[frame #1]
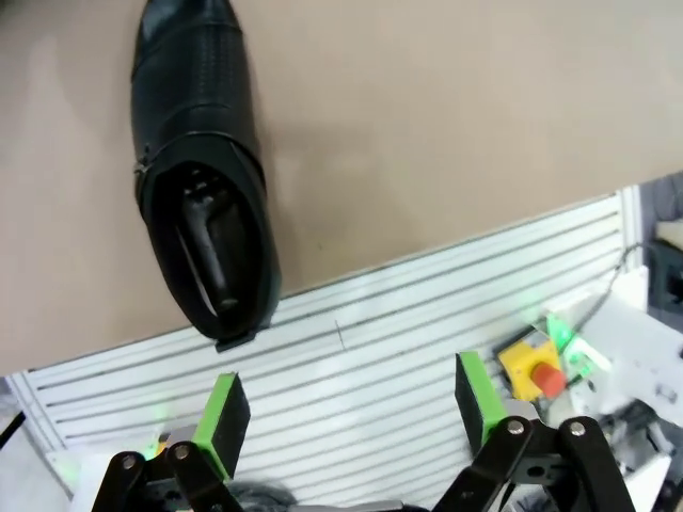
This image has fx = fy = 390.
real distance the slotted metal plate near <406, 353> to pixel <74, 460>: 54.6 cm
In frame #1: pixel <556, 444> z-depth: 9.1 cm
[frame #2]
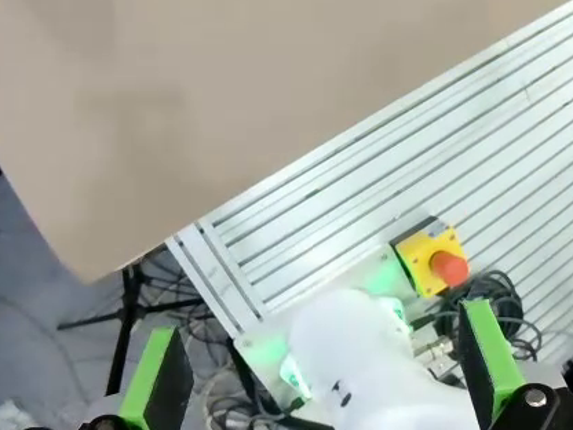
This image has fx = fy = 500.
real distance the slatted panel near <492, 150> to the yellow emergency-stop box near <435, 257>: 18.6 cm
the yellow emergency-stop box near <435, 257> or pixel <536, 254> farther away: Pixel <536, 254>
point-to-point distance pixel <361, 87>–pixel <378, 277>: 28.7 cm
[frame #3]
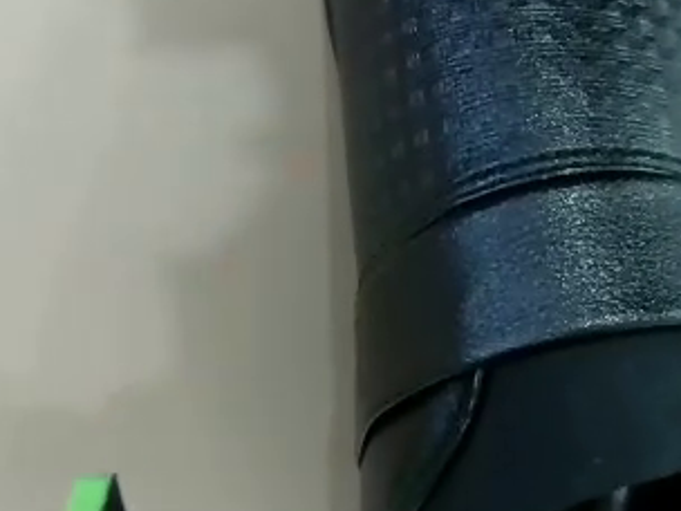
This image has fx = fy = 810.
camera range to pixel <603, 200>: 10.5 cm
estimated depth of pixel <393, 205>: 12.2 cm
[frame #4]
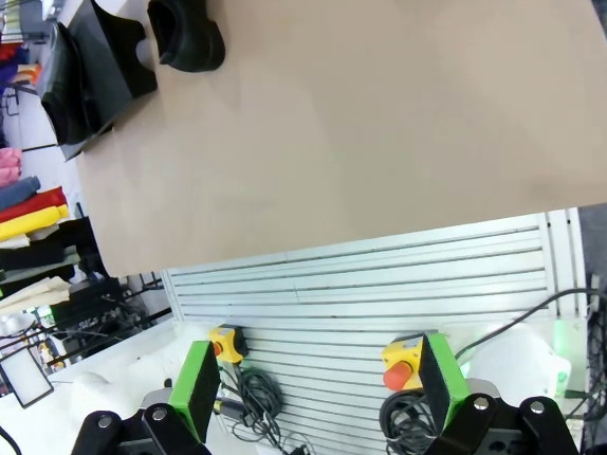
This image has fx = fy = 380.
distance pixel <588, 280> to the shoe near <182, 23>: 128.0 cm
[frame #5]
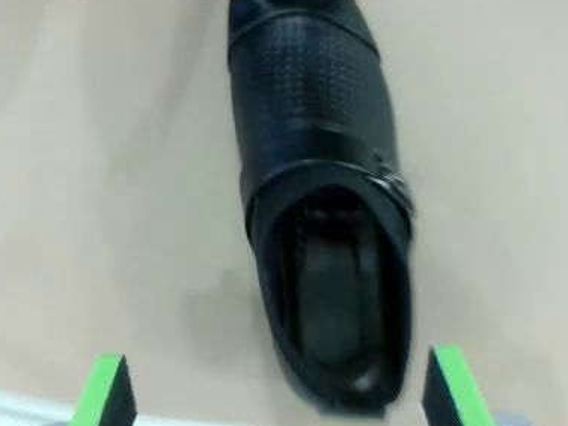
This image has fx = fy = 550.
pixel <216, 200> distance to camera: 32.1 cm
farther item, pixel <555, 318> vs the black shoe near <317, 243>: Pixel <555, 318>
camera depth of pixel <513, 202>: 32.0 cm
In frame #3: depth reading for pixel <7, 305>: 17.6 cm
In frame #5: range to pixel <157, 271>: 32.3 cm
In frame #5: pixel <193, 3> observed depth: 31.7 cm
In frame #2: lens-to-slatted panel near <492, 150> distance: 65.9 cm
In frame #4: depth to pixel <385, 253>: 61.9 cm
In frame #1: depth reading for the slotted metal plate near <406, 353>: 49.8 cm
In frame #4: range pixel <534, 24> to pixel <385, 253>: 41.9 cm
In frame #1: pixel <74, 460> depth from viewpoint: 44.3 cm
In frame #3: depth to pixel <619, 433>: 9.5 cm
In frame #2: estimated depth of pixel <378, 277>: 65.3 cm
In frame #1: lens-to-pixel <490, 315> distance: 50.4 cm
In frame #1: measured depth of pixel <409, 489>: 56.7 cm
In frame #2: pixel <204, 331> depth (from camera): 143.3 cm
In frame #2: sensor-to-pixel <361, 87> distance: 45.7 cm
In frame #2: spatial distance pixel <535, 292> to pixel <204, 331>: 97.1 cm
